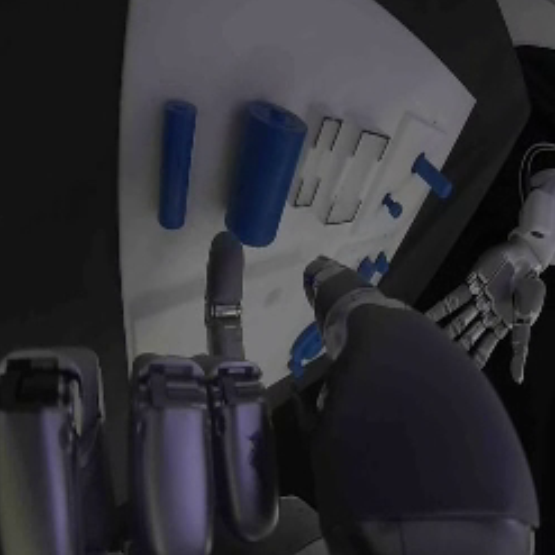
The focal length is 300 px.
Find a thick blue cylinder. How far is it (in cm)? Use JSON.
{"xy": [273, 144], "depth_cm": 11.4}
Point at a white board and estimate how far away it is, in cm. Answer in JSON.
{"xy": [228, 12], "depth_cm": 9.2}
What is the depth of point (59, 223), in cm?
10.6
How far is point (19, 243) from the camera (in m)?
0.098
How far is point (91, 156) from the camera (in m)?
0.098
